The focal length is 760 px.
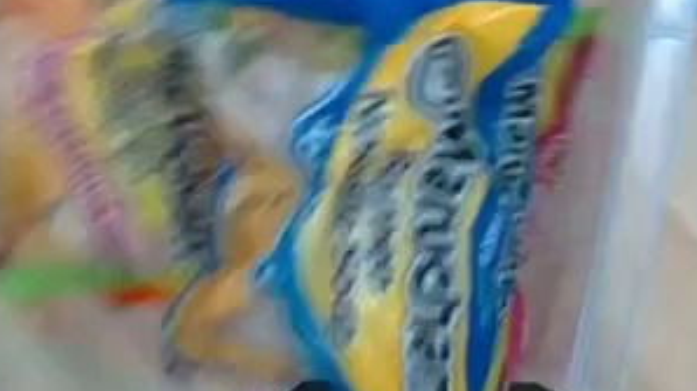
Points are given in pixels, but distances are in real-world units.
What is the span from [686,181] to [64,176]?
24.1 cm

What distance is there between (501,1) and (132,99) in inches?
4.96

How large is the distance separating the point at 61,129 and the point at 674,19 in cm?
19.2

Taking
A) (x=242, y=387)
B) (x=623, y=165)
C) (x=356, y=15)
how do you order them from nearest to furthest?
(x=623, y=165), (x=356, y=15), (x=242, y=387)

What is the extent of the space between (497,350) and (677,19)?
0.298 feet

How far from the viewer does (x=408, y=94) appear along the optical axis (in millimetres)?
188

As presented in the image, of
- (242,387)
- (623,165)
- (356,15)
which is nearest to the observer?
(623,165)

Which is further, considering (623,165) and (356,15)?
(356,15)

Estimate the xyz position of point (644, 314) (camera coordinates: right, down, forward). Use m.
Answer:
(0.122, 0.049, 0.311)

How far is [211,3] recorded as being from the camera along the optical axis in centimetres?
22.8

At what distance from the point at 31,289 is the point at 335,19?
0.177 m

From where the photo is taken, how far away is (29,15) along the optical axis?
0.882 ft

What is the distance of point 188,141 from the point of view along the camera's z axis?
0.252 metres

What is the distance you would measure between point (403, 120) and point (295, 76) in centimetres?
3.6

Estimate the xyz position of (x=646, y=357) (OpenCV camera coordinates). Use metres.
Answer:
(0.124, 0.067, 0.310)

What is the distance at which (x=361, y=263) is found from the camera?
19.4 cm

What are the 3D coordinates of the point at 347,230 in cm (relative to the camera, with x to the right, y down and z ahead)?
(0.0, 0.9, 19.4)

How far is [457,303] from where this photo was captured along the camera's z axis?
197 millimetres

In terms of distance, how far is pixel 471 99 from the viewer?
0.192 metres

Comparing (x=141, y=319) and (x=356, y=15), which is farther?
(x=141, y=319)

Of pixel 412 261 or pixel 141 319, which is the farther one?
pixel 141 319

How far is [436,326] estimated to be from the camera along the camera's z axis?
7.71 inches

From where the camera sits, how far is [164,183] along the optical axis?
0.258 meters
